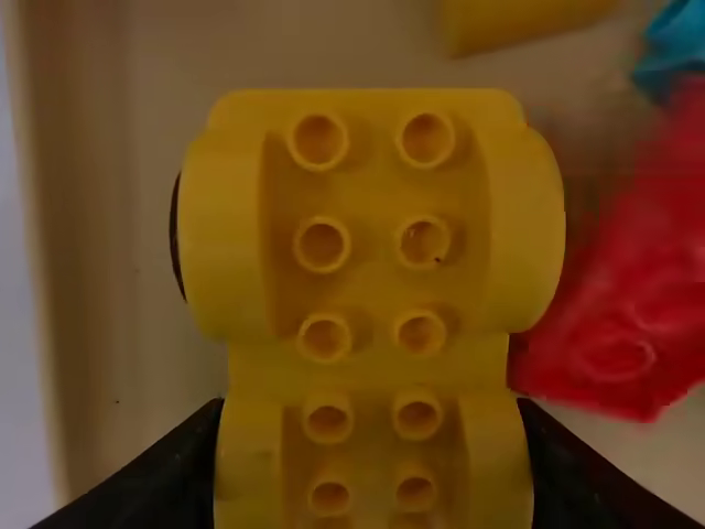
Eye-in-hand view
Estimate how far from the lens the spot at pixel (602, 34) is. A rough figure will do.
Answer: 9 cm
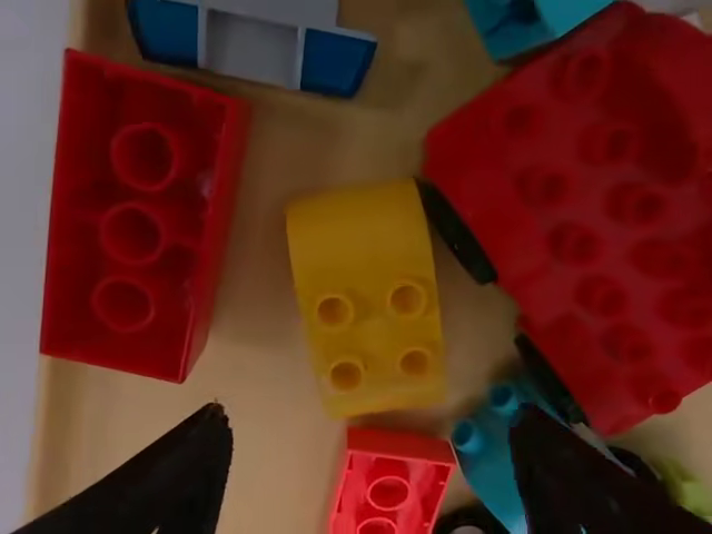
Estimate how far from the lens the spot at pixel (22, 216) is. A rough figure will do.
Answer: 11 cm
